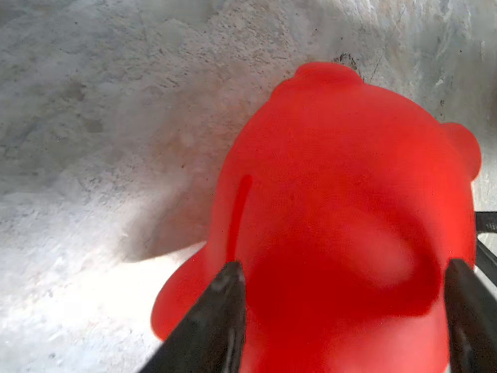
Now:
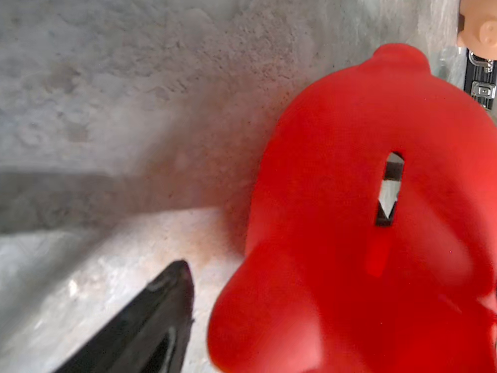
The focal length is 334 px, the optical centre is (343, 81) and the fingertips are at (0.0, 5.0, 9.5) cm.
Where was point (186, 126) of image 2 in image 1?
[184, 112]
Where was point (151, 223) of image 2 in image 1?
[170, 187]
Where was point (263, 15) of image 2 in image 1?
[241, 9]
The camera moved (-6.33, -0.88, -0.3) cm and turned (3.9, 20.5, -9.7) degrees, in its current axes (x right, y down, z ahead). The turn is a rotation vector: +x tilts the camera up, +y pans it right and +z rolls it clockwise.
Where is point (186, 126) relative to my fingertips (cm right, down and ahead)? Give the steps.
Match in image 1: (184, 112)
Lens distortion: small
Without the rotation = (184, 112) rotated by (-3.9, -20.5, 9.7) degrees = (-11, 100)
Parallax in x = -11 − 186 = -197 px
Pixels from centre = -11 − 343 = -354 px
Depth = (focal length × move right − pixels from centre × move ahead) ÷ parallax = (334 × (-6.33) − (-354) × (-0.3)) ÷ (-197) = (-2114.22 − 106.2) ÷ (-197) = -2220.42 ÷ (-197) = 11.3 cm
Right of the camera = (x − centre x) × depth ÷ focal length = (186 − 343) × 11.3 ÷ 334 = -5.3 cm
Down from the camera = (y − centre y) × depth ÷ focal length = (126 − 81) × 11.3 ÷ 334 = 1.5 cm
From the fingertips = (right, down, depth) − fingertips = (-5.3, 1.5, 11.3) − (0.0, 5.0, 9.5) = (-5.3, -3.5, 1.8) cm
Between the fingers? no
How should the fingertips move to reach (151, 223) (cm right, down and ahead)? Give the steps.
Match in image 1: (170, 187)
Lens distortion: small
Without the rotation = (170, 187) rotated by (-3.9, -20.5, 9.7) degrees = (-62, 199)
Parallax in x = -62 − 151 = -213 px
Pixels from centre = -62 − 343 = -405 px
Depth = (focal length × move right − pixels from centre × move ahead) ÷ parallax = (334 × (-6.33) − (-405) × (-0.3)) ÷ (-213) = (-2114.22 − 121.5) ÷ (-213) = -2235.72 ÷ (-213) = 10.5 cm
Right of the camera ≈ -6.1 cm
Down from the camera ≈ 4.2 cm
From the fingertips = (right, down, depth) − fingertips = (-6.1, 4.2, 10.5) − (0.0, 5.0, 9.5) = (-6.1, -0.8, 1.0) cm
Between the fingers? no
